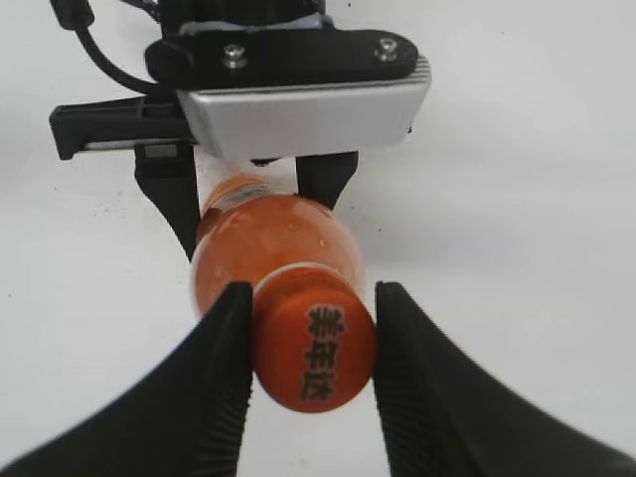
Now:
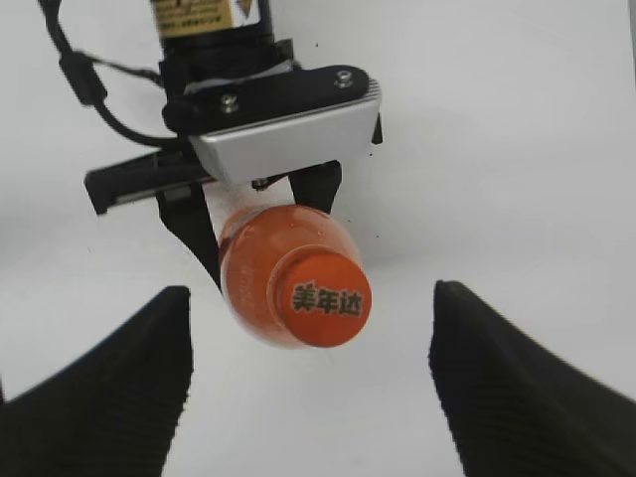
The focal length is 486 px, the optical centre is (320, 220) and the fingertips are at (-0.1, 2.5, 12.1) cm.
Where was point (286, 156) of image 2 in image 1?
[297, 136]
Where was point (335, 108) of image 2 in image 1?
[370, 86]
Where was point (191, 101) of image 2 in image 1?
[184, 46]
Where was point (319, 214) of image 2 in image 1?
[323, 212]
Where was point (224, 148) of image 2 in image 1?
[218, 113]
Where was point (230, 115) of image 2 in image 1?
[233, 72]
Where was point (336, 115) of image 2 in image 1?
[370, 95]
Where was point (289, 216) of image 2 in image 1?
[288, 210]
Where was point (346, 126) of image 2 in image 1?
[380, 110]
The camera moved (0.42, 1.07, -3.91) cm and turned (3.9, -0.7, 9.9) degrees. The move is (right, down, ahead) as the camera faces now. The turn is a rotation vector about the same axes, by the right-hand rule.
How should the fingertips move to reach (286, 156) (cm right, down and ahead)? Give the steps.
Same point in image 1: (297, 136)
Lens distortion: small
Corrected for the turn = (297, 136) rotated by (-3.9, 0.7, -9.9) degrees = (292, 174)
Shift in y = 174 − 156 = 18 px
Pixels from centre = 174 − 220 = -46 px
Depth = (focal length × move down − pixels from centre × move ahead) ÷ shift = (486 × 1.07 − (-46) × (-3.91)) ÷ 18 = (520.02 − 179.86) ÷ 18 = 340.16 ÷ 18 = 18.9 cm
Right of the camera = (x − centre x) × depth ÷ focal length = (286 − 320) × 18.9 ÷ 486 = -1.3 cm
Down from the camera = (y − centre y) × depth ÷ focal length = (156 − 220) × 18.9 ÷ 486 = -2.5 cm
From the fingertips = (right, down, depth) − fingertips = (-1.3, -2.5, 18.9) − (-0.1, 2.5, 12.1) = (-1.2, -5.0, 6.8) cm
Between the fingers? no
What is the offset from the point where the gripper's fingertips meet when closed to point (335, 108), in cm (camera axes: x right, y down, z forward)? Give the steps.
Same point in image 1: (370, 86)
Lens distortion: small
Corrected for the turn = (370, 86) rotated by (-3.9, 0.7, -9.9) degrees = (354, 114)
Shift in x = 354 − 335 = 19 px
Pixels from centre = 354 − 320 = 34 px
Depth = (focal length × move right − pixels from centre × move ahead) ÷ shift = (486 × 0.42 − 34 × (-3.91)) ÷ 19 = (204.12 − (-132.94)) ÷ 19 = 337.06 ÷ 19 = 17.7 cm
Right of the camera = (x − centre x) × depth ÷ focal length = (335 − 320) × 17.7 ÷ 486 = 0.5 cm
Down from the camera = (y − centre y) × depth ÷ focal length = (108 − 220) × 17.7 ÷ 486 = -4.1 cm
From the fingertips = (right, down, depth) − fingertips = (0.5, -4.1, 17.7) − (-0.1, 2.5, 12.1) = (0.6, -6.6, 5.6) cm
Between the fingers? no
